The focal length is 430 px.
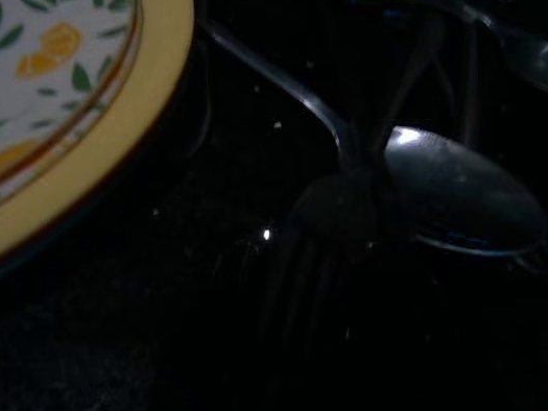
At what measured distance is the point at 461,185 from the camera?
10.9cm

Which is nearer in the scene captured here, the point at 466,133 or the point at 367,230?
the point at 367,230

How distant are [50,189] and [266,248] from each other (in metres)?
0.048

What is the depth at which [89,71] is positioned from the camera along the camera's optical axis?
0.363 feet

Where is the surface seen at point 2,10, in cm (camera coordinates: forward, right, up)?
(12.4, -7.8, 5.6)

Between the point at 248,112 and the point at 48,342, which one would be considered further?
the point at 248,112

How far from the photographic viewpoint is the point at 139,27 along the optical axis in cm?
12.0

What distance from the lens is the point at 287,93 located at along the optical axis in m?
0.139

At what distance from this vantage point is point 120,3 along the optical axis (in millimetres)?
125

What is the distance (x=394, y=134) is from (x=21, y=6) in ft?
0.374

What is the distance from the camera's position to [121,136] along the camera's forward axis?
3.95 inches

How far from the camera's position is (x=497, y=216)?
105 millimetres

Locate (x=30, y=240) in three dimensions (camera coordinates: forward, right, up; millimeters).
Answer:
(85, -48, -7)

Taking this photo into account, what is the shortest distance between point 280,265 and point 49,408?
57mm

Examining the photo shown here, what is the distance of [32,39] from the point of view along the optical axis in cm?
11.9

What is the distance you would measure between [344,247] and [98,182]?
5.5 cm

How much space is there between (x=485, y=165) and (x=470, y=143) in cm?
1.9

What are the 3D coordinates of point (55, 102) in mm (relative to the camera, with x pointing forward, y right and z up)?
(104, -53, 25)

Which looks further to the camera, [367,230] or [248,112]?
[248,112]

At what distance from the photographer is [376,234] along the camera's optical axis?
9.0 cm

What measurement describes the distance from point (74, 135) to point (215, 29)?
7.1 cm
